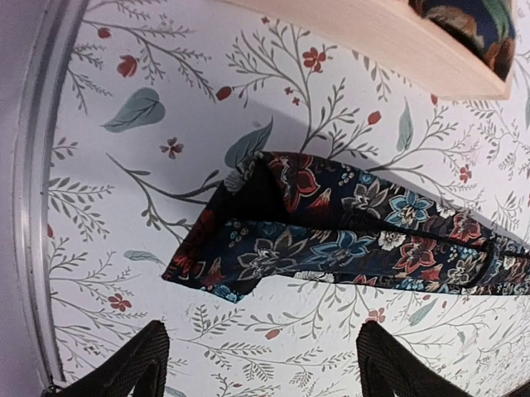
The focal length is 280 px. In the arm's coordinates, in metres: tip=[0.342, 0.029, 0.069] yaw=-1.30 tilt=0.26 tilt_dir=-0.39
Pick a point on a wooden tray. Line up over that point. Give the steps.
Wooden tray: at (383, 29)
Going straight down, the gripper lands at: (248, 275)
Error right in the image ≈ 0.058 m
Error up in the image ≈ 0.118 m
Image right, in the arm's axes = (cos(yaw), sin(yaw)) = (cos(-1.30), sin(-1.30)) = (0.267, -0.964)
Image up, in the arm's axes = (-sin(yaw), cos(yaw)) = (0.964, 0.267)
Move = error right × image right + error up × image up = 0.058 × (0.267, -0.964) + 0.118 × (0.964, 0.267) = (0.129, -0.024) m
Goal = tip + move = (0.342, 0.029) + (0.129, -0.024) = (0.471, 0.005) m
Length of the move = √(0.129² + (-0.024)²) = 0.131 m
Lined up before the move (within 0.02 m)? 0.131 ≥ 0.02, so no
